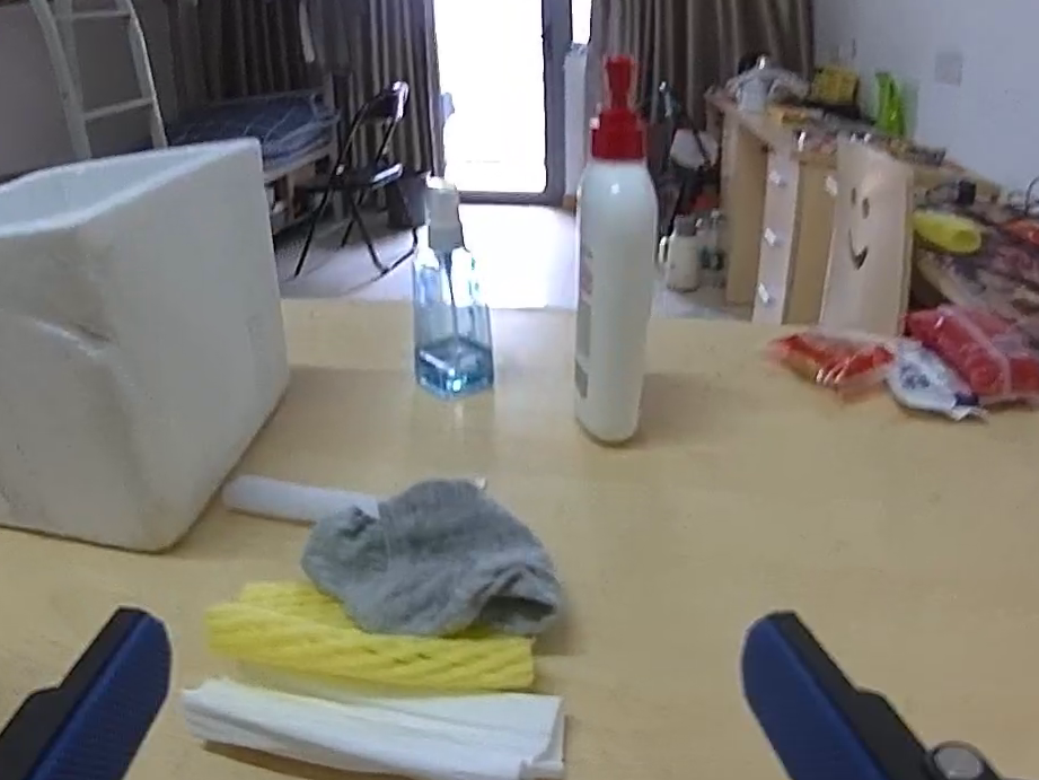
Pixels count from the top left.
After rotating the frame by 180°, which direction from the white pump bottle at <615, 281>, right or left, would you look to find the white foam tube?
Answer:
right
Someone named the side of the white foam tube that the blue sanitizer bottle at <451, 315> is on and got it wrong. Which side did they name, left or right?
Answer:
left
If the blue sanitizer bottle at <451, 315> were moved slightly rightward in the frame, would it get farther from the white pump bottle at <615, 281> in the image?
Answer:
no
Cropping away the upper part of the picture bit by bit, which of the white foam tube or the white pump bottle at <615, 281> is the last to remain?
Answer:
the white foam tube
